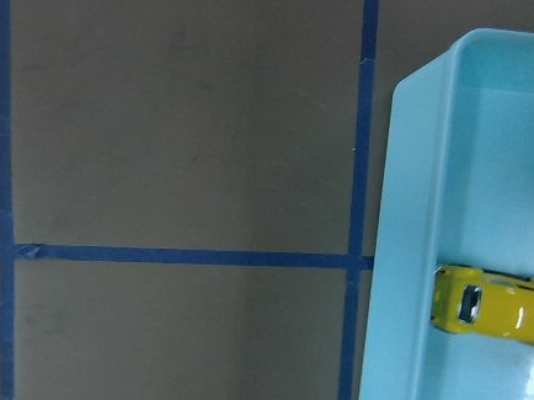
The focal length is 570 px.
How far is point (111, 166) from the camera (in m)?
0.382
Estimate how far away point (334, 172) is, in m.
0.392
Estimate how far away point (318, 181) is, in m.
0.392
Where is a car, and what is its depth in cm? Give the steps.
Position in the image: (529, 310)
Edges: (497, 337), (508, 275)
Size in the image = sqrt((508 - 497)^2 + (337 - 275)^2) = 63 px
Real size ≈ 4.3 cm
Depth = focal length * real size / size in the image = 570 * 4.3 / 63 = 38.9 cm
